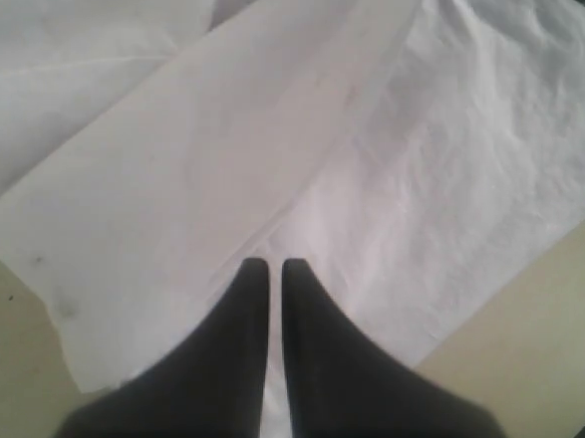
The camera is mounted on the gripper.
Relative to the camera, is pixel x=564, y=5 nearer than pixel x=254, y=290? no
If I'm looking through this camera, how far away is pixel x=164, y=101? ~21.5 cm
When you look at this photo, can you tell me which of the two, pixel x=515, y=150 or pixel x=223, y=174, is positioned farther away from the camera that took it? pixel x=515, y=150
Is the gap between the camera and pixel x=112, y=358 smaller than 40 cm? yes
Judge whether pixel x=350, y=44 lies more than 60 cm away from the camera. no
